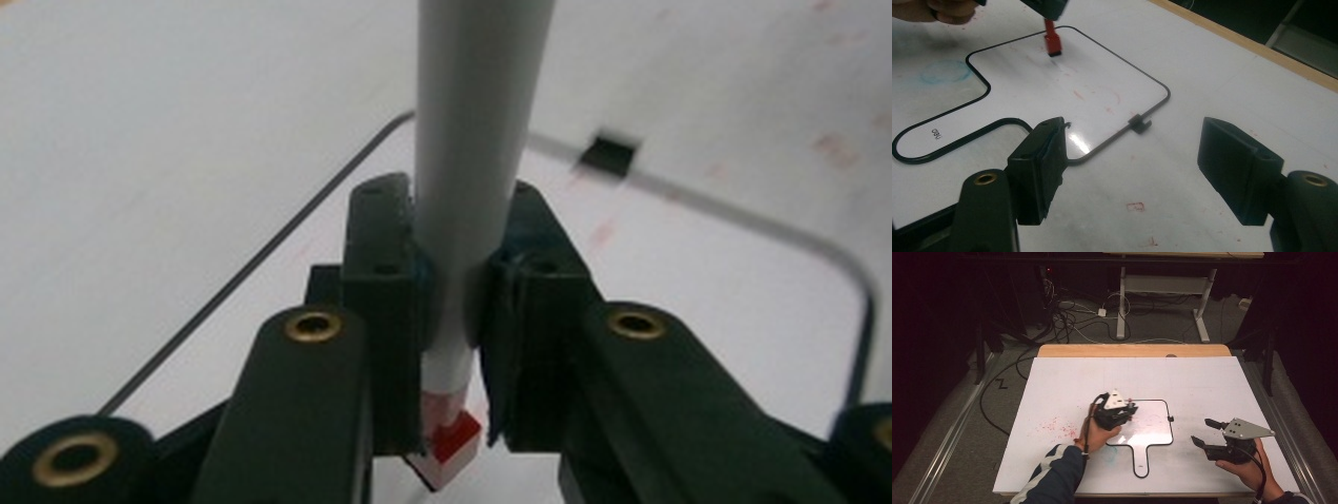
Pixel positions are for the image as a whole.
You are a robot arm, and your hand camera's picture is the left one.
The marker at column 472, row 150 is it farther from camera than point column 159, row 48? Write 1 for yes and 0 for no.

0

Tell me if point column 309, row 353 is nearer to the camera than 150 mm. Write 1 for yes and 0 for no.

1

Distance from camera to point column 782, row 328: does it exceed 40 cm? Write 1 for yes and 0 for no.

0

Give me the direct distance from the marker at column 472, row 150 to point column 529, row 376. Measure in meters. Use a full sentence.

Measured point to point, the marker at column 472, row 150 and point column 529, row 376 are 0.031 m apart.

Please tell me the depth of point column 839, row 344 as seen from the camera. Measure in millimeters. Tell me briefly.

The depth of point column 839, row 344 is 181 mm.

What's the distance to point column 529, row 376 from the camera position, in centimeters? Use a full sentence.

From the lens, point column 529, row 376 is about 8.5 cm away.

